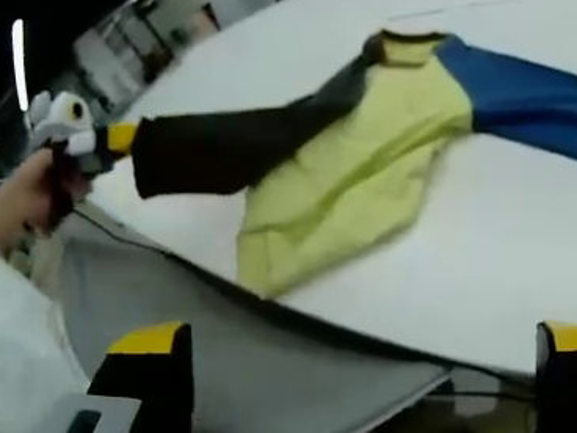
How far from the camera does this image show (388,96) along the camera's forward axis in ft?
1.32

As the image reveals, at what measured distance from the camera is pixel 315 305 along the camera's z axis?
0.29 meters

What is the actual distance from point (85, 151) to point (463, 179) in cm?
38.7

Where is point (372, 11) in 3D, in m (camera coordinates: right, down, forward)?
(0.176, -0.477, 0.653)

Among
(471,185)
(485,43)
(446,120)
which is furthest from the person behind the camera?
(485,43)

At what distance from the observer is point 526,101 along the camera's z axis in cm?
25.6

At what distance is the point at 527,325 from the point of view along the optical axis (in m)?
0.17

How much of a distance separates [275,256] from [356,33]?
0.52m

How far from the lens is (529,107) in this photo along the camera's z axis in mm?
247

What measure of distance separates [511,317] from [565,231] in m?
0.08

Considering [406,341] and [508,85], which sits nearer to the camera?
[406,341]

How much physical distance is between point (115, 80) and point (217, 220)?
6002mm

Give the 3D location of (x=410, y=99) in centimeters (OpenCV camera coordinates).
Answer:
(14.5, -14.3, 37.0)

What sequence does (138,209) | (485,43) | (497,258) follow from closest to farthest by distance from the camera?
(497,258) < (485,43) < (138,209)

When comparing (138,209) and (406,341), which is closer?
(406,341)

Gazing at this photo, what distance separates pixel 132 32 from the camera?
4847 millimetres

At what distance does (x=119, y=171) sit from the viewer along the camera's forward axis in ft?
3.24

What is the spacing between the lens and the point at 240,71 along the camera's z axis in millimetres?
875

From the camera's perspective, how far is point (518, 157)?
0.24m

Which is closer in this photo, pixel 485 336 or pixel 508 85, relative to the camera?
pixel 485 336

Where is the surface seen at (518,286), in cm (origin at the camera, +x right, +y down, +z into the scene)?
(15.9, 5.5, 19.3)

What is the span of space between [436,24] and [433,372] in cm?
53.8

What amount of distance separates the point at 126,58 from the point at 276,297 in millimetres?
6136
